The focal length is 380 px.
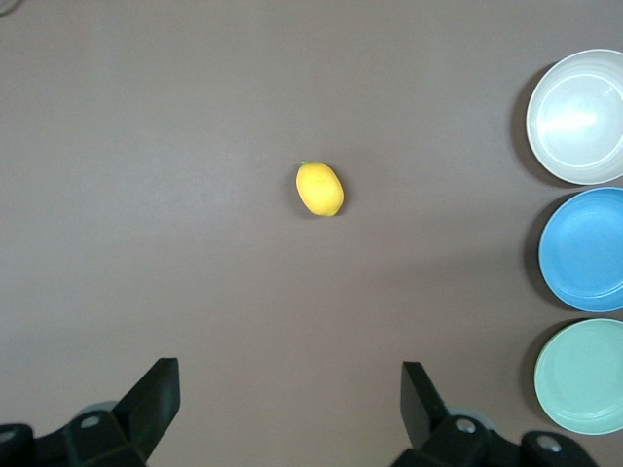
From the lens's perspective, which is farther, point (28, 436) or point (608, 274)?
point (608, 274)

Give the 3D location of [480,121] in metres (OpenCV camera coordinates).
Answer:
(0.261, -0.184, 0.590)

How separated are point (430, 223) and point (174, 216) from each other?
1.361 feet

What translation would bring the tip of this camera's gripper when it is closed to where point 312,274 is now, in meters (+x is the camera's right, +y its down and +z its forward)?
(0.008, -0.001, 0.454)

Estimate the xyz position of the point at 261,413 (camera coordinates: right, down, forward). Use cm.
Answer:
(-9.1, 30.0, 64.2)

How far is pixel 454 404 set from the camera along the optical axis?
2.072 feet

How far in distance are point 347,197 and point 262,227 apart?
14.5 cm

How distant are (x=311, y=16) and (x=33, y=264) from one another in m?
0.605

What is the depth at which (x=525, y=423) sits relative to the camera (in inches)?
24.93

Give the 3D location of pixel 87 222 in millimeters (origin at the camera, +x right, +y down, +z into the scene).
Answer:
(-374, -25, 615)

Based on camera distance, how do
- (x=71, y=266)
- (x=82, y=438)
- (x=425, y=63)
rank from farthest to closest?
(x=71, y=266)
(x=425, y=63)
(x=82, y=438)

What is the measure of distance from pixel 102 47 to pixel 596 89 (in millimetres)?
770

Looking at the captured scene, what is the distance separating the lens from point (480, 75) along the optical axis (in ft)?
1.913

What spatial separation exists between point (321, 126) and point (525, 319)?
0.458 metres

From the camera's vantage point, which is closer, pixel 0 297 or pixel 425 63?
pixel 425 63

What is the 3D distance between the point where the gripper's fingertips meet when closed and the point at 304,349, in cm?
48.3

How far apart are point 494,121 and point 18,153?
76.2 cm

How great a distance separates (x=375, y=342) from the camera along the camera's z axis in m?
0.627

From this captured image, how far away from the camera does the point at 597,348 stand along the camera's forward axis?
606 mm

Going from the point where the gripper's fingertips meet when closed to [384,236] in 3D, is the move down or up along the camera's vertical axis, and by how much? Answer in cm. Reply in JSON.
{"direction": "up", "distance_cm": 6.4}

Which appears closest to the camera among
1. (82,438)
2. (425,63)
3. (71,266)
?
(82,438)

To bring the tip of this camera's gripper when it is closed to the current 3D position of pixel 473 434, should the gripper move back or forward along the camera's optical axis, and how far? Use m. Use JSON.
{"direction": "back", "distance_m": 0.063}

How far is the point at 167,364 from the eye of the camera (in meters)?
0.142

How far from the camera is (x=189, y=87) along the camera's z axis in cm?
59.2

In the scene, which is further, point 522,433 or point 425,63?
point 522,433

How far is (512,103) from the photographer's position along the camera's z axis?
58.6 centimetres

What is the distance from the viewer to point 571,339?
23.81 inches
